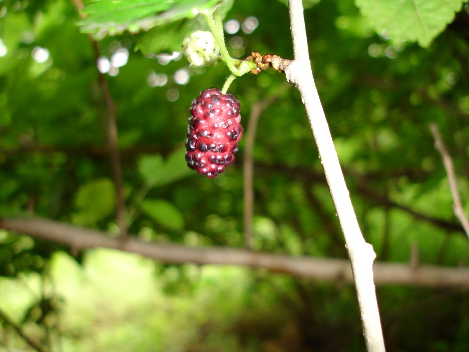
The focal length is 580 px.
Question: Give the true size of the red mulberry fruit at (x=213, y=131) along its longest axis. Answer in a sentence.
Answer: Physically, the red mulberry fruit at (x=213, y=131) is about 0.9 inches in length.

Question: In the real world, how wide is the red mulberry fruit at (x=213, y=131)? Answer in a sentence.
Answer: The span of the red mulberry fruit at (x=213, y=131) from edge to edge is 0.6 inches.

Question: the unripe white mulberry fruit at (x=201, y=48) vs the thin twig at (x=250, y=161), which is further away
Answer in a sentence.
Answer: In this photo, of the unripe white mulberry fruit at (x=201, y=48) and the thin twig at (x=250, y=161), the more distant one is the thin twig.

